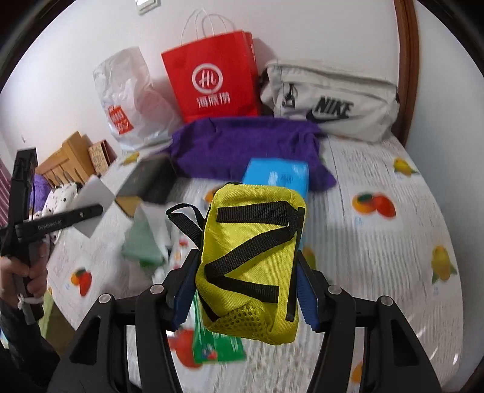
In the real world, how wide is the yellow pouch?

5.6 cm or so.

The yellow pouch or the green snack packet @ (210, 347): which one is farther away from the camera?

Looks like the green snack packet.

